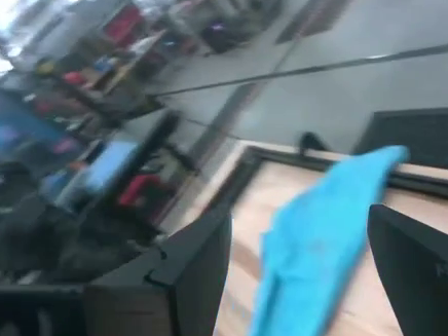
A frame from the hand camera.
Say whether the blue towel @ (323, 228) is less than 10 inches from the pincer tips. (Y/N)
N
